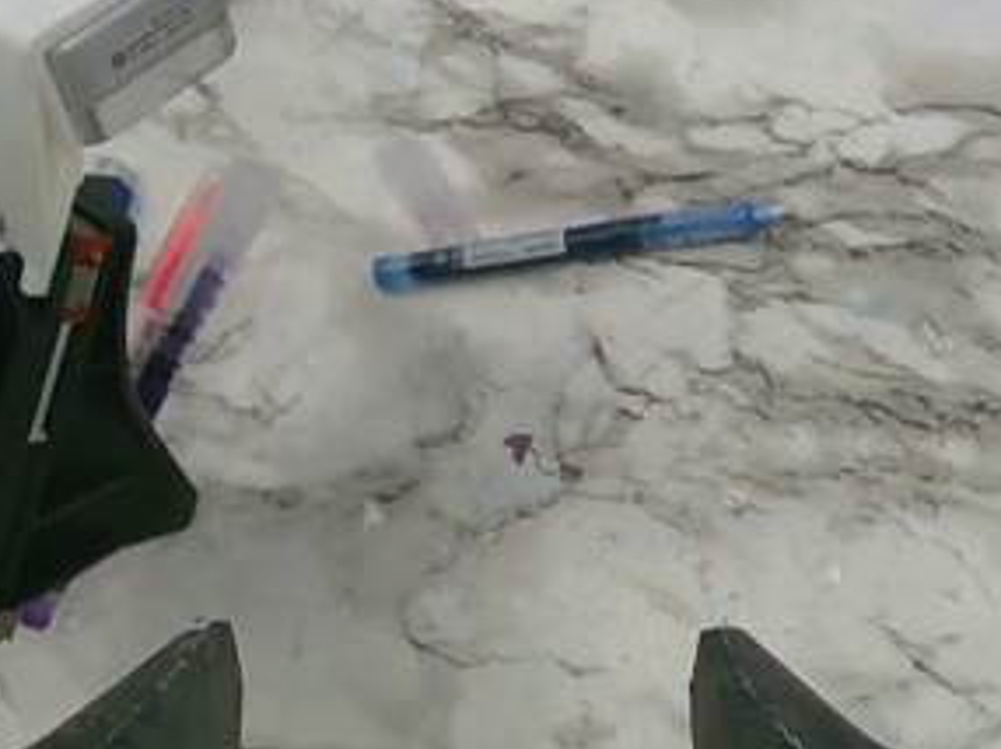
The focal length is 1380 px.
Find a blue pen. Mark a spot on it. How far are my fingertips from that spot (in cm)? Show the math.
Where the fingertips would meet: pixel (460, 666), depth ~ 14.9 cm
Blue pen: pixel (575, 243), depth ~ 39.4 cm
Ahead = object depth - fingertip depth = 39.4 - 14.9 = 24.5 cm
Right of the fingertips ~ 2.3 cm
Down from the fingertips ~ -8.9 cm
Distance = sqrt(ahead**2 + right**2 + down**2) = sqrt(24.5**2 + 2.3**2 + (-8.9)**2) = 26.2 cm
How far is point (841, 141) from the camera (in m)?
0.391
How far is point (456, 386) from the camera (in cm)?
39.6
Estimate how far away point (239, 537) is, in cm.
39.8
